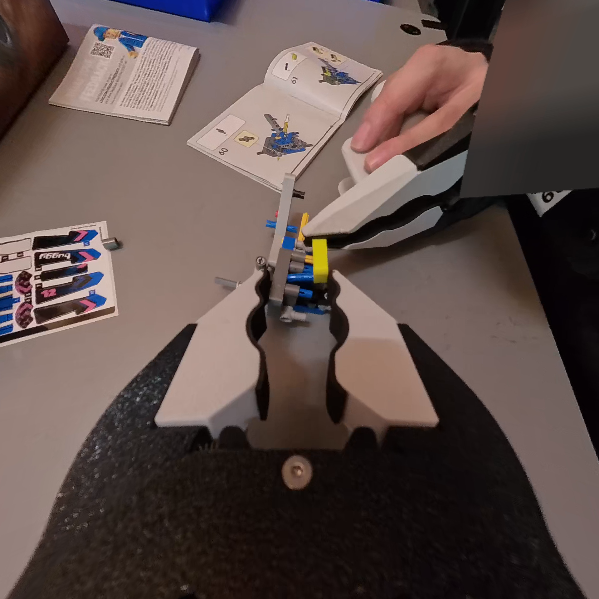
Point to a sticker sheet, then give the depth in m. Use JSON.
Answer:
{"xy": [55, 279], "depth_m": 0.165}

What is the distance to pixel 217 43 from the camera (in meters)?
0.31

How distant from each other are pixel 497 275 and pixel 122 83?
1.301ft

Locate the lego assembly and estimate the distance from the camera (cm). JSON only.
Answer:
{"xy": [285, 285], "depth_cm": 14.1}

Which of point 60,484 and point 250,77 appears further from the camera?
point 250,77

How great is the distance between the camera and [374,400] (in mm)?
68

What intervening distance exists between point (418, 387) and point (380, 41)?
0.52 meters

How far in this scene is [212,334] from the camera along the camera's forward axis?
90mm

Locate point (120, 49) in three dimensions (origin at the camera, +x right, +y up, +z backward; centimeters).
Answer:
(-18.5, 25.8, -25.9)

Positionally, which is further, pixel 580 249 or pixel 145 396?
pixel 580 249

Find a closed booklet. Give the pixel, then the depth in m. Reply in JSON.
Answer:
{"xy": [126, 74], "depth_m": 0.251}

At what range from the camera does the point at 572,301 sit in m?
0.21

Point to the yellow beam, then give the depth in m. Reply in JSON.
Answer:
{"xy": [320, 259], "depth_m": 0.140}

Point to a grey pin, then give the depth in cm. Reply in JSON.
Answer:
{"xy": [226, 281], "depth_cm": 16.6}

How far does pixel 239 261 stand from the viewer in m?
0.19

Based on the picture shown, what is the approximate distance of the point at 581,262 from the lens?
142 mm

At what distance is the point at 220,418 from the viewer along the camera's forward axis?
6.4 centimetres

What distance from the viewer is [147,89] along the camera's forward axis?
9.77 inches

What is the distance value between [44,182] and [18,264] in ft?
0.24

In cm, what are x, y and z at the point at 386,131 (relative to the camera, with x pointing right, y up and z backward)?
(5.1, 10.0, -14.9)

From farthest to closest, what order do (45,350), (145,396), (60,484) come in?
(45,350)
(60,484)
(145,396)

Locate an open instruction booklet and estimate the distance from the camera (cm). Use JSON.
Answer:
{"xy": [285, 113], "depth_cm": 27.0}

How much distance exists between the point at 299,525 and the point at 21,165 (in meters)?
0.30
